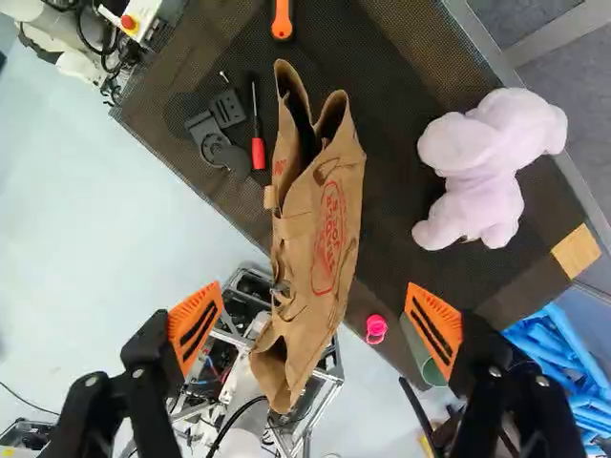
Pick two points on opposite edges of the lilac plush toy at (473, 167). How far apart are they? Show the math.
Real size ≈ 20.4 cm
Opposite edges: (420, 137), (520, 194)
Apparent size = sqrt((520 - 420)^2 + (194 - 137)^2) = 115 px
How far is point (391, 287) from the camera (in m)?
0.60
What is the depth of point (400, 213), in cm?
54.3
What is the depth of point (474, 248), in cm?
56.6
